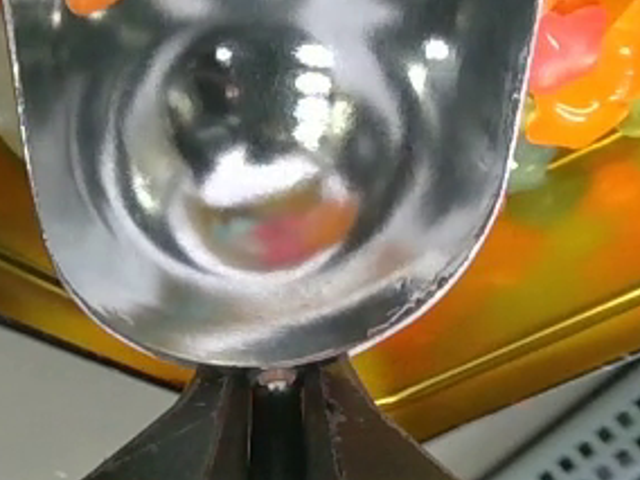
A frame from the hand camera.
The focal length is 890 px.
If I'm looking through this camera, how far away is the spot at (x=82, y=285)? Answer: 4.1 inches.
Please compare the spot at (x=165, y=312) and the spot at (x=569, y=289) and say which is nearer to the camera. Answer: The spot at (x=165, y=312).
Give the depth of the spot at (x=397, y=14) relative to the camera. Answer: 4.1 inches.
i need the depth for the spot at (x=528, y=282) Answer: 7.9 inches.
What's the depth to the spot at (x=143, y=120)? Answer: 4.0 inches.
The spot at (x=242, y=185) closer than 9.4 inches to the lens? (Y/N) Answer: Y.
